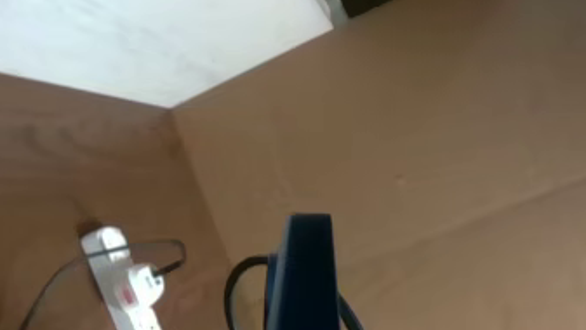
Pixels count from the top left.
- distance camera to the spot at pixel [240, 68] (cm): 104.3
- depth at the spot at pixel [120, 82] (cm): 87.2
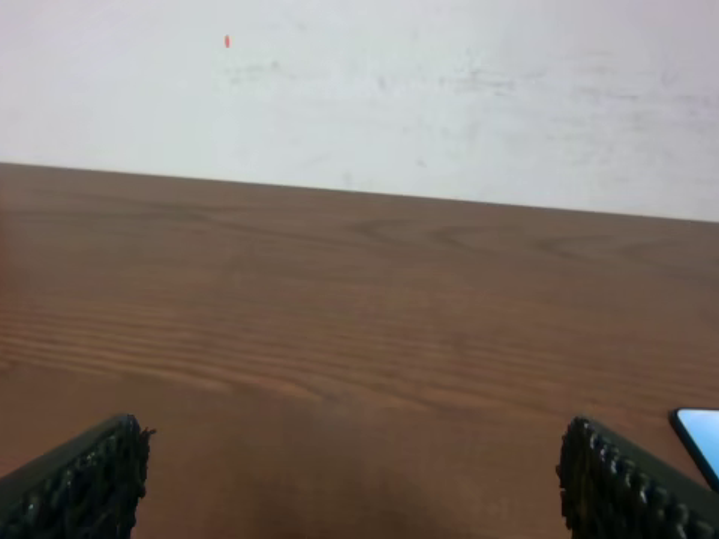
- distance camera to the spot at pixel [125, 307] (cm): 40.1
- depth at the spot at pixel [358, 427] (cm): 30.8
